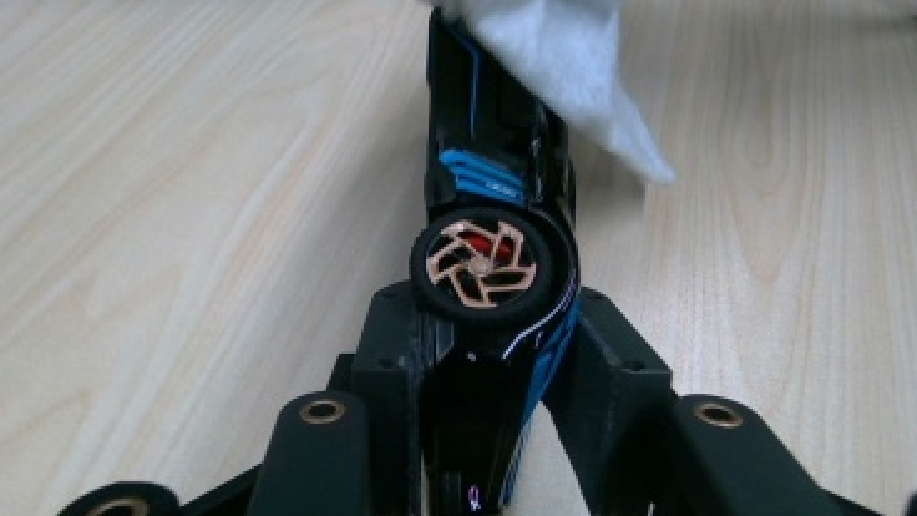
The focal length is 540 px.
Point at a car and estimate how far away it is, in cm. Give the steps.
Pixel: (494, 280)
Edge pixels: (409, 274), (579, 274)
Size in the image = 579 - 409 = 170 px
True size ≈ 2.5 cm
Distance = focal length * true size / size in the image = 540 * 2.5 / 170 = 7.9 cm
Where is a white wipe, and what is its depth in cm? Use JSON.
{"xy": [569, 56], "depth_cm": 9.4}
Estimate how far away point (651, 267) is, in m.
0.16
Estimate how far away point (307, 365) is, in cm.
14.4
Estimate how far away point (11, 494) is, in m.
0.12
